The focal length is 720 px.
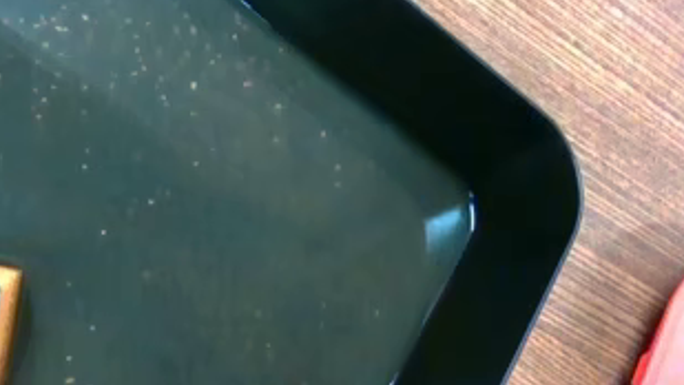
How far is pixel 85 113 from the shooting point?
7.47 inches

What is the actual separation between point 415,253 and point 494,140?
40 millimetres

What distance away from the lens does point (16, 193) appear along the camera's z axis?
0.582 feet

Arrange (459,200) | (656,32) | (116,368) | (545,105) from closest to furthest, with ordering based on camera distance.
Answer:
(116,368) → (459,200) → (545,105) → (656,32)

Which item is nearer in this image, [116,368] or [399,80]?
[116,368]

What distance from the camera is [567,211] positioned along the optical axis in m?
0.203

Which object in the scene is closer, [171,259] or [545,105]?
[171,259]

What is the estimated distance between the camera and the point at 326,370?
7.99 inches

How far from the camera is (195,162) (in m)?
0.200

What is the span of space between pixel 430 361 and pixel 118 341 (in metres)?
0.087

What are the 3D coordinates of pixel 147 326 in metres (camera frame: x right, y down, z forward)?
(-0.052, 0.035, 0.184)

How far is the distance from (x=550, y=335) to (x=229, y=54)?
13.7 cm

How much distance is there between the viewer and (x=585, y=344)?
24.8cm

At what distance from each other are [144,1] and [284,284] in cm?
9.1

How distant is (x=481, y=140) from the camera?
0.218m

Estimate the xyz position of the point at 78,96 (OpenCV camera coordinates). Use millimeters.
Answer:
(-72, -26, 190)

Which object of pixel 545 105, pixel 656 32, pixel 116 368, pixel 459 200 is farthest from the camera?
pixel 656 32

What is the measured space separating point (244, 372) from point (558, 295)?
0.113 metres

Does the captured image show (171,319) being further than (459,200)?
No

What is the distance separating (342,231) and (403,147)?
0.035 m

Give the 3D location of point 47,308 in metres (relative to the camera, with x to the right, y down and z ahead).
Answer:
(-0.075, 0.030, 0.174)

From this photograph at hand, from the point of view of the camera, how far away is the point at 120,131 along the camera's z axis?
193 millimetres

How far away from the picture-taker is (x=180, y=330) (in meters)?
0.188
